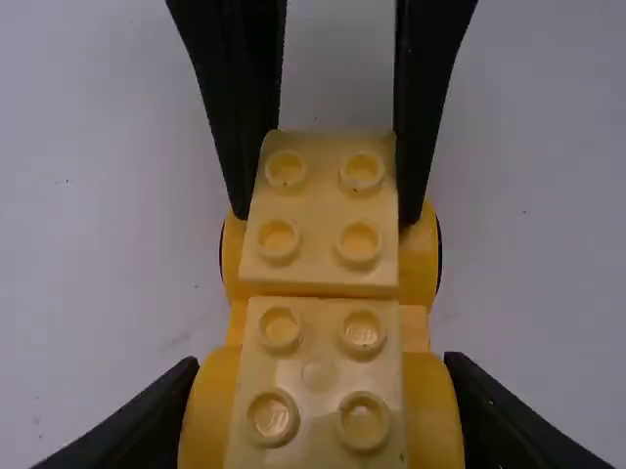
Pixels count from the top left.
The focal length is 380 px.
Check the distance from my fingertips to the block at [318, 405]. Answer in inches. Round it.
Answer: Approximately 1 inch
